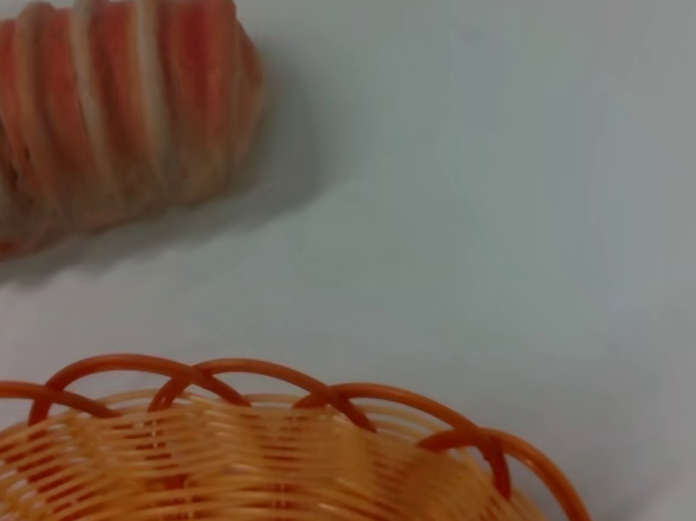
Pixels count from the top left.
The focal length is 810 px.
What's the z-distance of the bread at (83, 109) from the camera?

20.7 centimeters

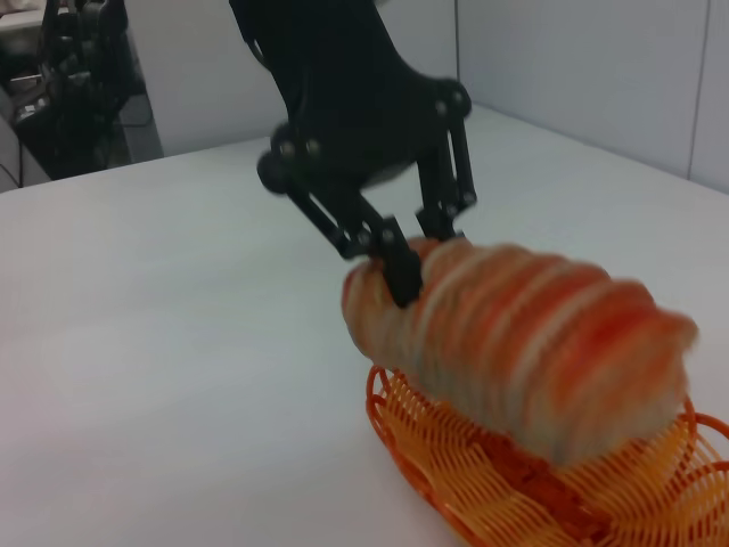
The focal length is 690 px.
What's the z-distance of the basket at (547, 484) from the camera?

30.2 centimeters

